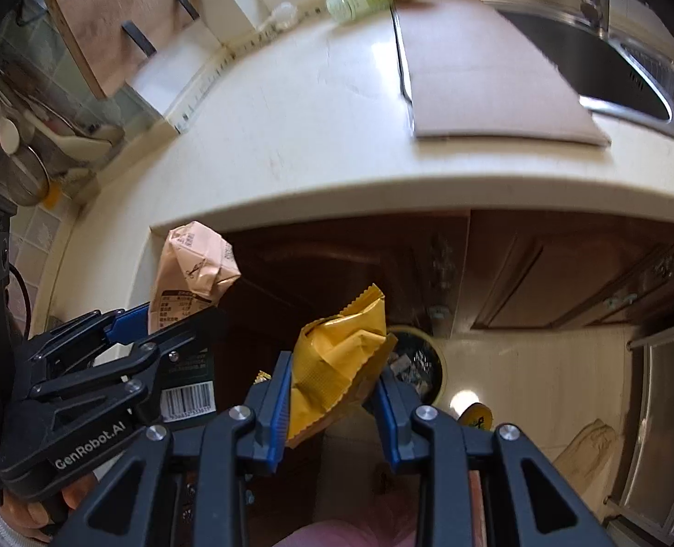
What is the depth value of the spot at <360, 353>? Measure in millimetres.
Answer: It's 91 mm away.
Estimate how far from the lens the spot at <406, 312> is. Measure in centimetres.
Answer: About 55.3 cm from the camera.
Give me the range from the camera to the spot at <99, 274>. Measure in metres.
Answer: That's 0.323 m.
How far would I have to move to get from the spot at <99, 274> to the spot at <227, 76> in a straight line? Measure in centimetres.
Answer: Roughly 41.1 cm.
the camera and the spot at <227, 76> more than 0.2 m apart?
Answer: Yes.
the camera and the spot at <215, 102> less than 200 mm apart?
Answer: No.
